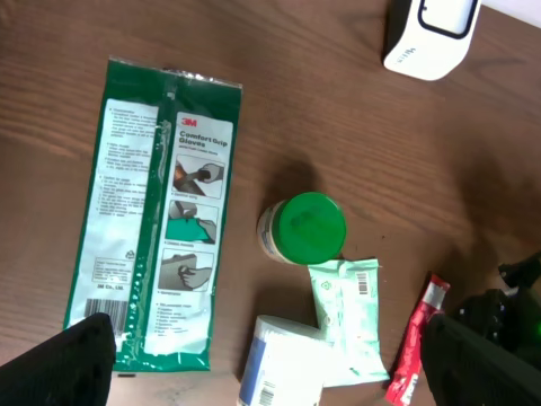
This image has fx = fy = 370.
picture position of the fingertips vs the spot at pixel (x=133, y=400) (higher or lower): higher
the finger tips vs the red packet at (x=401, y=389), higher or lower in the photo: higher
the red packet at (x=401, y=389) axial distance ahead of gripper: 21.0 cm
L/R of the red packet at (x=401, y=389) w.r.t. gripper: right
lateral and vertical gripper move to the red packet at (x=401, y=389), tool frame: right: 15.4 cm / down: 30.3 cm
